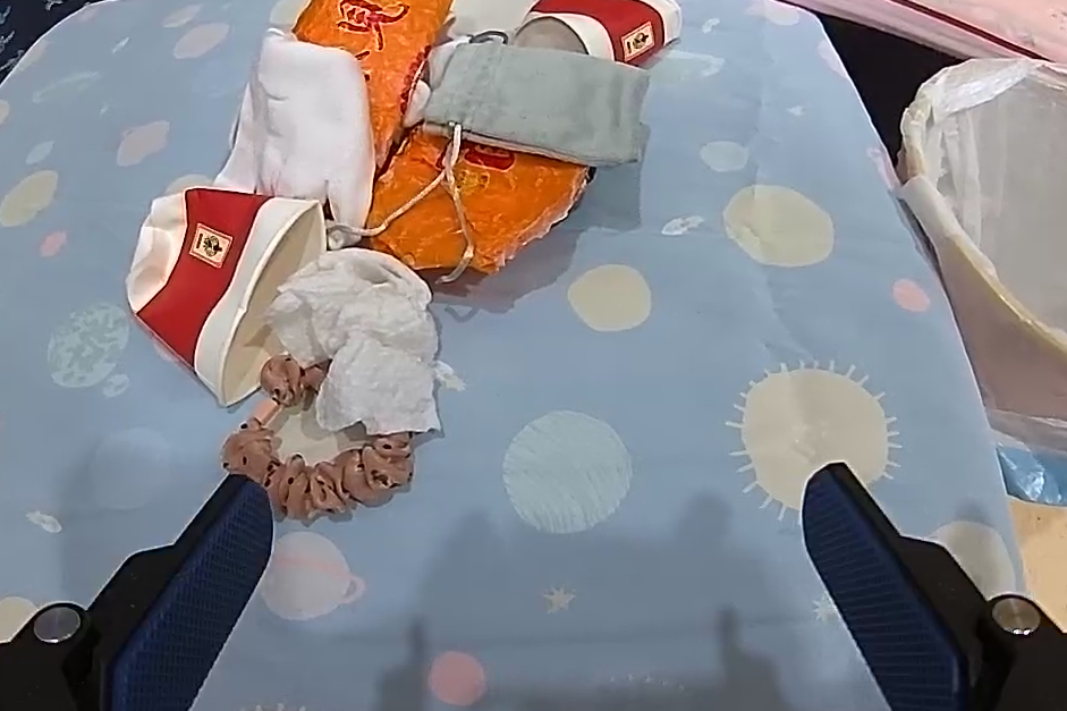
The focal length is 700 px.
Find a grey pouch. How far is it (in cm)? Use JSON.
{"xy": [541, 99], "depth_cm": 30.4}
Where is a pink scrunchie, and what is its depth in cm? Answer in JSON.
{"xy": [327, 473], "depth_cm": 24.4}
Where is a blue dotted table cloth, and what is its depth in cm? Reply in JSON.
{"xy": [621, 446], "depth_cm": 25.1}
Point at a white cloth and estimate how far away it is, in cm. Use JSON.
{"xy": [308, 129], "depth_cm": 27.6}
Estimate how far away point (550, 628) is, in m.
0.211
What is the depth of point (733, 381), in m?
0.264
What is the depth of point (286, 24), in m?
0.444
